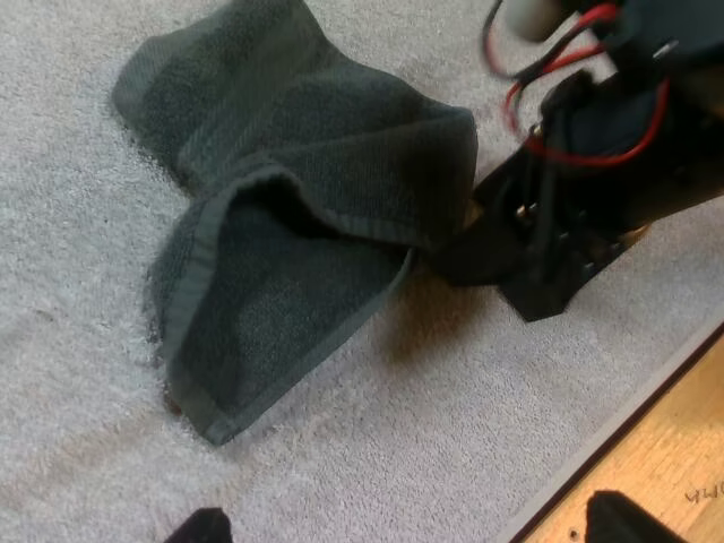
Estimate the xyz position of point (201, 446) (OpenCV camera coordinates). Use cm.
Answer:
(-7.4, 7.0, 29.7)

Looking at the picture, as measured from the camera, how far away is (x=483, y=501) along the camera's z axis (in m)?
0.332

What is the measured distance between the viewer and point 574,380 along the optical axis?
37.6 cm

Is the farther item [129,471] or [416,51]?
[416,51]

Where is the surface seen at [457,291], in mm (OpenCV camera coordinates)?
(45, 4, 372)

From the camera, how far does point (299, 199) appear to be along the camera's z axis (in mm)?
339

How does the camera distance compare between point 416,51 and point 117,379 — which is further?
point 416,51

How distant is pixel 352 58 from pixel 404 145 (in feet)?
0.247

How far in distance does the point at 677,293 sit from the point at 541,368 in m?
0.117

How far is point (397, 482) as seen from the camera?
321 millimetres

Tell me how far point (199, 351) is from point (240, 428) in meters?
0.039

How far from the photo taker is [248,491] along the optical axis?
29.7cm

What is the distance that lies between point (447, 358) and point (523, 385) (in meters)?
0.044

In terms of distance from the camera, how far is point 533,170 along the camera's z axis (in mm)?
278

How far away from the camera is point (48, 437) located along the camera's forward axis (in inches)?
10.96

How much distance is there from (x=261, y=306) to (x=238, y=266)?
22 millimetres

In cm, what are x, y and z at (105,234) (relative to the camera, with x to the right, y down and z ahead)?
(-12.3, -2.2, 31.7)

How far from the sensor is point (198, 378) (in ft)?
1.004

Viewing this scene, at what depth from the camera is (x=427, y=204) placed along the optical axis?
365mm

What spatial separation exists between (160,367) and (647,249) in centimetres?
29.9

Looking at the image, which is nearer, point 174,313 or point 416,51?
point 174,313
